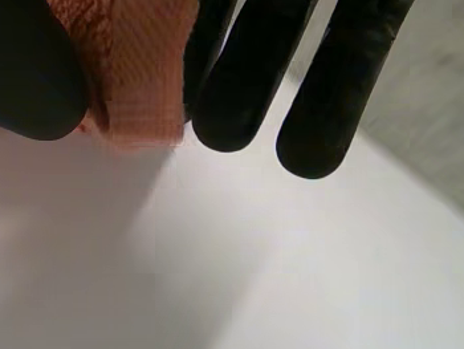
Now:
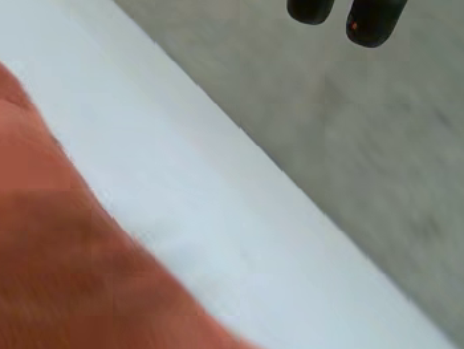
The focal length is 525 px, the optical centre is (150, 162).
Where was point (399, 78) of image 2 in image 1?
out of view
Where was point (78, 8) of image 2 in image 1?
out of view
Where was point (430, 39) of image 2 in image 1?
out of view
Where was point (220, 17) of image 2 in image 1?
out of view
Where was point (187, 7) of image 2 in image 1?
out of view
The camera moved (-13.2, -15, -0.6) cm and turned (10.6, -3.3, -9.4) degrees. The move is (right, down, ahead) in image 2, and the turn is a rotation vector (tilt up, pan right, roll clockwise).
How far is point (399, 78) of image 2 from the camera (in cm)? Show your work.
Same point in image 1: out of view, so can't triangulate
Depth by eye ≈ 58.2 cm
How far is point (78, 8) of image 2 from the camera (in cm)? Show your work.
Same point in image 1: out of view, so can't triangulate
Depth by eye ≈ 66.3 cm
